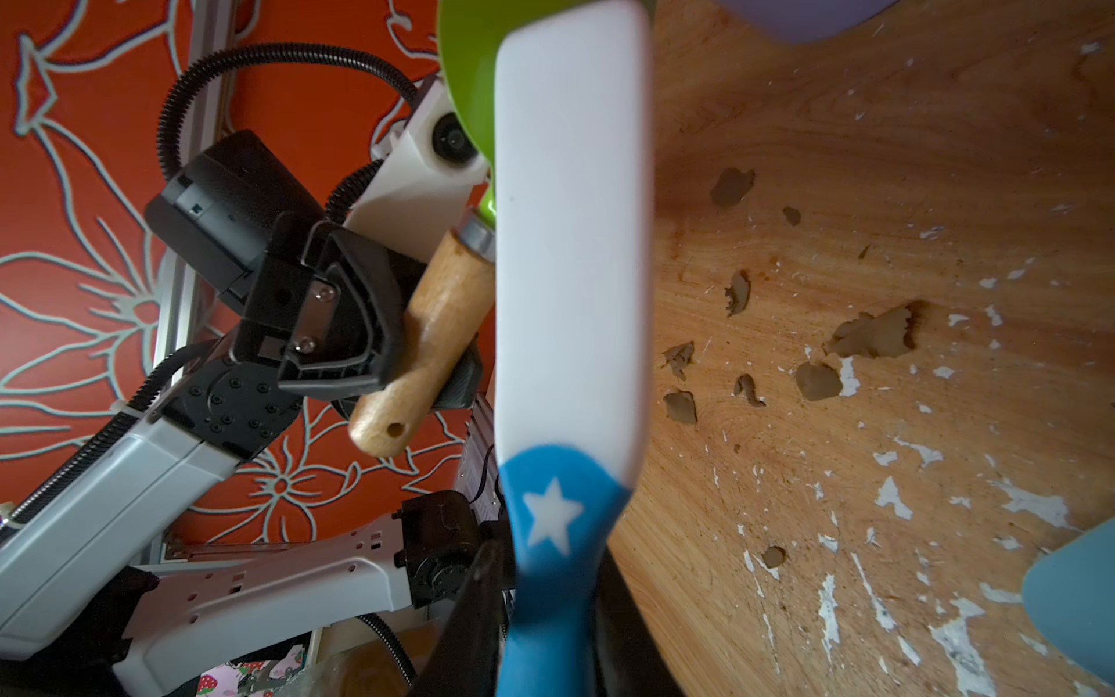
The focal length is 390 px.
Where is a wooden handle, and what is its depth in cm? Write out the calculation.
Pixel: (455, 294)
Edges: (372, 455), (475, 254)
Span in pixels = sqrt((475 - 372)^2 + (455 - 254)^2) = 226 px
Actual span: about 7.6 cm
Distance = focal length * actual span / span in pixels = 390 * 7.6 / 226 = 13.1 cm
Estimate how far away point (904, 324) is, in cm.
18.4
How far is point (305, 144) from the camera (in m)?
0.511
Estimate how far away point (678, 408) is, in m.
0.299
